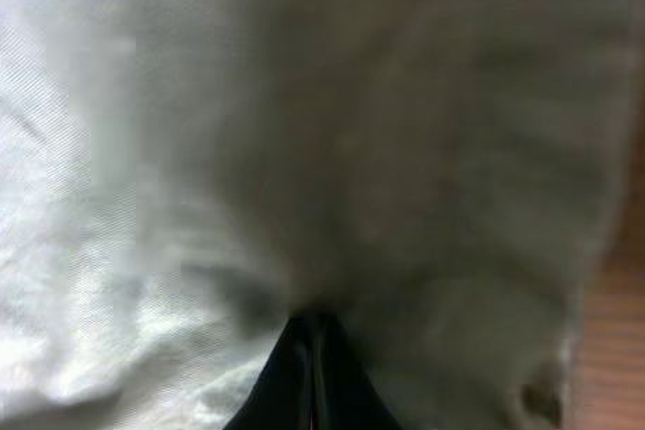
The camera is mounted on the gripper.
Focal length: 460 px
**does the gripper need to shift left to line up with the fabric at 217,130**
yes

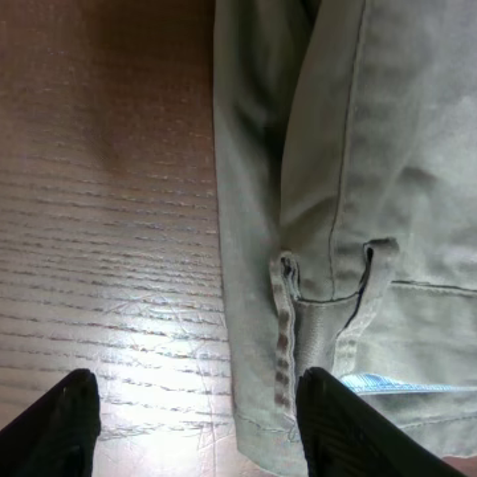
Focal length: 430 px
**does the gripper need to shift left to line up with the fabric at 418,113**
no

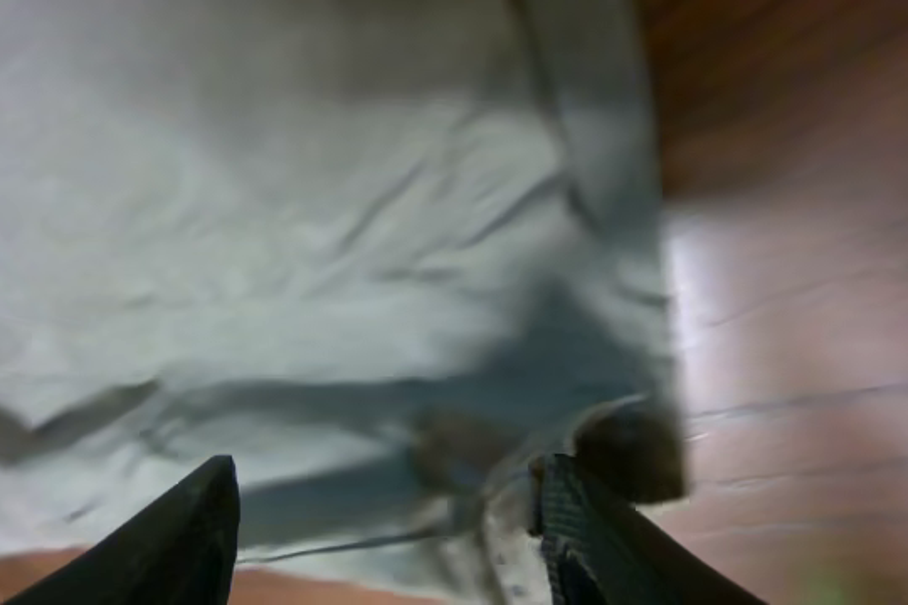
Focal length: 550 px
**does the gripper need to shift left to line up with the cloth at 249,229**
yes

